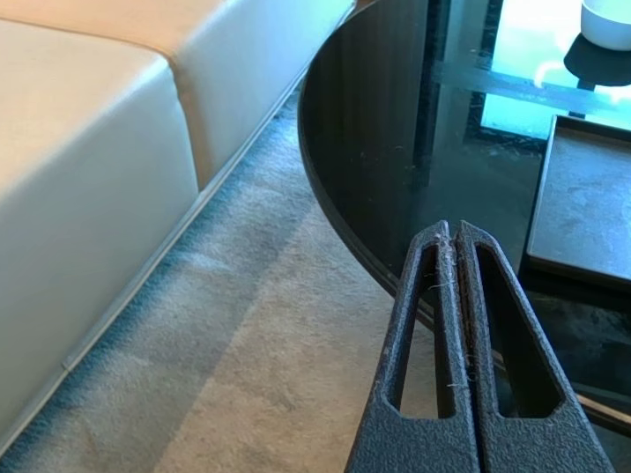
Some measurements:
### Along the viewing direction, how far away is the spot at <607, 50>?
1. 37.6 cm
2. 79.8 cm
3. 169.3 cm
2

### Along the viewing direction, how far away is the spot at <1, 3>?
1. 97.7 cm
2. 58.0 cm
1

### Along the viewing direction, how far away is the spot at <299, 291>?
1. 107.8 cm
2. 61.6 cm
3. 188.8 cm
1

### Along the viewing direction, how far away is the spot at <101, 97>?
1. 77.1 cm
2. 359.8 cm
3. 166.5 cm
1

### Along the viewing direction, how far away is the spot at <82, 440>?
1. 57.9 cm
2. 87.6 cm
2

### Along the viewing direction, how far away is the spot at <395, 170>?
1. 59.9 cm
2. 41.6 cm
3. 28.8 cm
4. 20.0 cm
1

